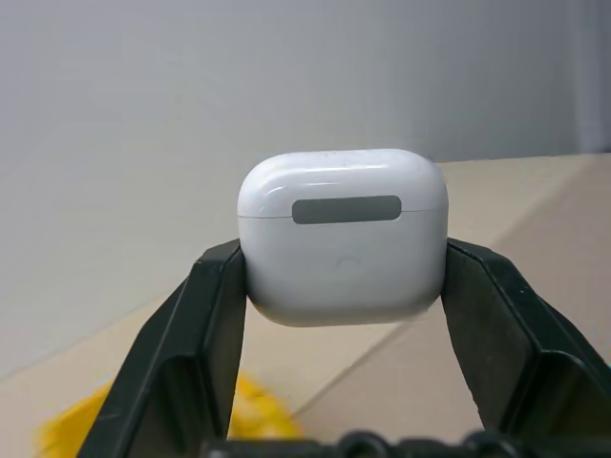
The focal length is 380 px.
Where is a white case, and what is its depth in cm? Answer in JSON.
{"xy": [345, 228], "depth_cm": 8.4}
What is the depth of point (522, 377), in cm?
6.2
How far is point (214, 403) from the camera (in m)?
0.065
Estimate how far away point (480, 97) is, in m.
0.826
